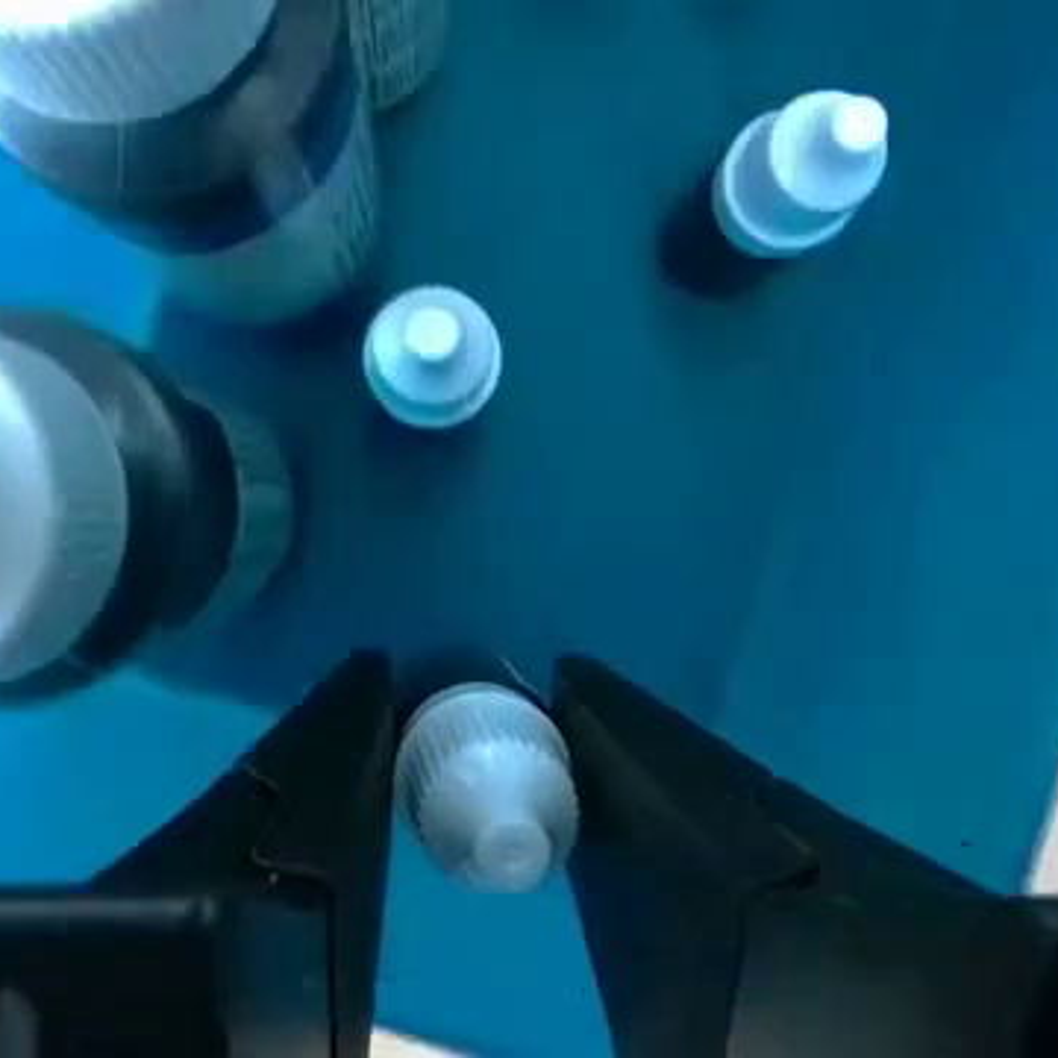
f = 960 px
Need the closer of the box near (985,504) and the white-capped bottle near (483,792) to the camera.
The white-capped bottle
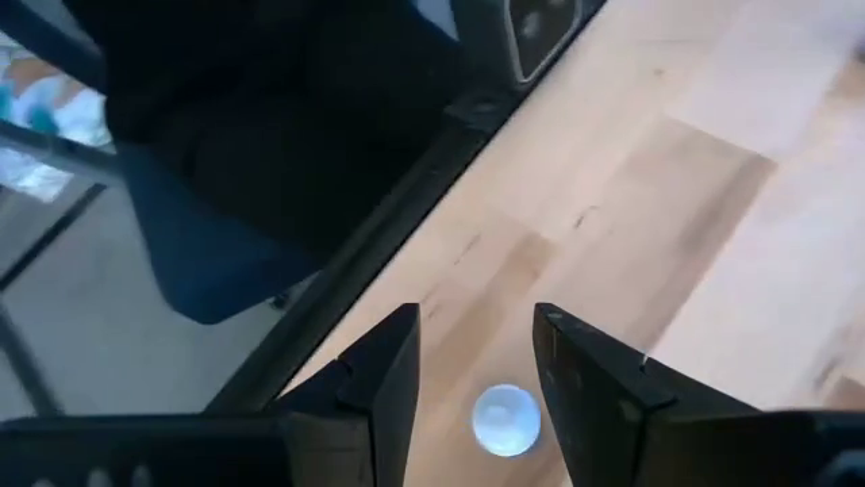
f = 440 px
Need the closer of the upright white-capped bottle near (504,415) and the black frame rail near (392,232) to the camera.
The upright white-capped bottle
